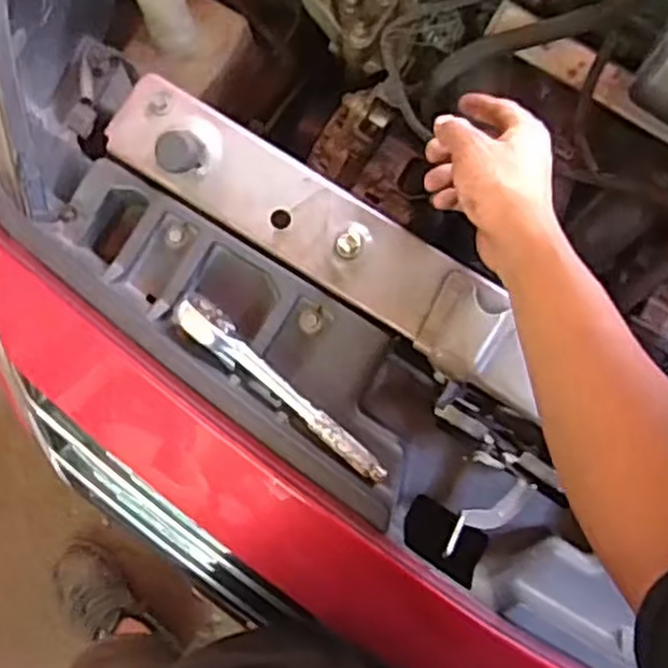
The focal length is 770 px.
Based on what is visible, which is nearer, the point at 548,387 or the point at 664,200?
the point at 548,387

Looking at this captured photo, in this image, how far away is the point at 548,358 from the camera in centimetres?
46.4

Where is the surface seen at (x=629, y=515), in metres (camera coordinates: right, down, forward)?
(0.156, 0.096, 0.405)

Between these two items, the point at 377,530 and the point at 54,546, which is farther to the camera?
the point at 54,546

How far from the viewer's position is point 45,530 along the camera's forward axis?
1.268m

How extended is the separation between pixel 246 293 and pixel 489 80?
10.87 inches

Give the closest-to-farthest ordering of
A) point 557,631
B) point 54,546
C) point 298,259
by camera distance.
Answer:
point 557,631 → point 298,259 → point 54,546

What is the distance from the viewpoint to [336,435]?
55.7cm

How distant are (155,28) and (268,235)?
257mm

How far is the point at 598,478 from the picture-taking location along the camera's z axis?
423 millimetres

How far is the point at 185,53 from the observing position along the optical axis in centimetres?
74.2

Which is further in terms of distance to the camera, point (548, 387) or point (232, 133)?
point (232, 133)

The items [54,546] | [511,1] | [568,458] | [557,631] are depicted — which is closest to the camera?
[568,458]

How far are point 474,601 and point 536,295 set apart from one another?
0.724 ft

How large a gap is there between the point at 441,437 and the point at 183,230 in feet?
0.851

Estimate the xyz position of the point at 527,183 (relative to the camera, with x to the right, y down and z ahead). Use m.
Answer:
(0.124, -0.097, 0.499)

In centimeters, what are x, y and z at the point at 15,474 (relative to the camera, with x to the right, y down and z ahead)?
(-53.0, 23.5, 126.2)

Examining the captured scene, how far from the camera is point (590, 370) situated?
0.440m

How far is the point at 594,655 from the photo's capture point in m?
0.500

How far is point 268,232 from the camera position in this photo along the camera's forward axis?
581 millimetres

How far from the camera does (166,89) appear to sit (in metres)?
0.591

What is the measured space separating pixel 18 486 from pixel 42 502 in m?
0.047
